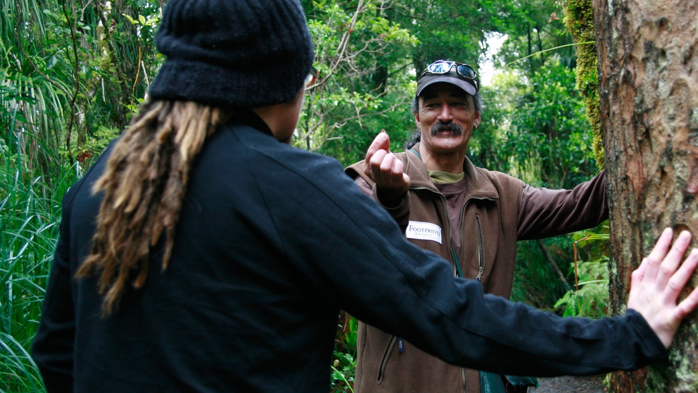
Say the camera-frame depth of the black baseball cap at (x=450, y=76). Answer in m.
about 2.46 m
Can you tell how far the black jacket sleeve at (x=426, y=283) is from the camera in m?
about 1.35 m
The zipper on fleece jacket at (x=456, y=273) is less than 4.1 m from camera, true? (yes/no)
yes
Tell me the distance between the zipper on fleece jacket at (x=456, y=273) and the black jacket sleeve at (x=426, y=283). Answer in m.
about 0.84 m
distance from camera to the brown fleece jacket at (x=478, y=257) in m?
about 2.24 m
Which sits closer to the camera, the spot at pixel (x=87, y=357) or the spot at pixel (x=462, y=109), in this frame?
the spot at pixel (x=87, y=357)
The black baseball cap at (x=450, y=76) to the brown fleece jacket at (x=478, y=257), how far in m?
about 0.54 m
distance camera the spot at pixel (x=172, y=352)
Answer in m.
about 1.27 m
